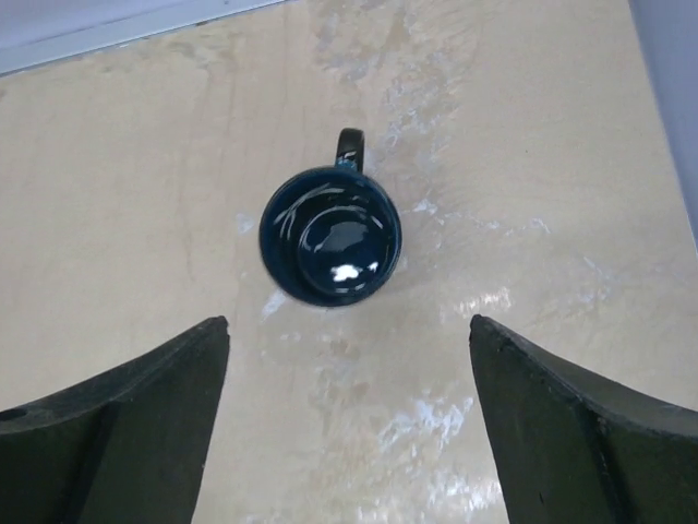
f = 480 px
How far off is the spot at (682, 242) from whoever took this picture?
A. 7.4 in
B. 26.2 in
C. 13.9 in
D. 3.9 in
C.
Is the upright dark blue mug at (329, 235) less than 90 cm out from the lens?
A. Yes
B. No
A.
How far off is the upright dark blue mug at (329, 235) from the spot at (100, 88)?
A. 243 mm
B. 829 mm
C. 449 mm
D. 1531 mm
A.
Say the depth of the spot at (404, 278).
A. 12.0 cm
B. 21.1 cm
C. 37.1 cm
C.
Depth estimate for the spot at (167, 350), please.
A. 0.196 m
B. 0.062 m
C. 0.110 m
C.
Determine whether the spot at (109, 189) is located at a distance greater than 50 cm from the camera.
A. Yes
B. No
B.
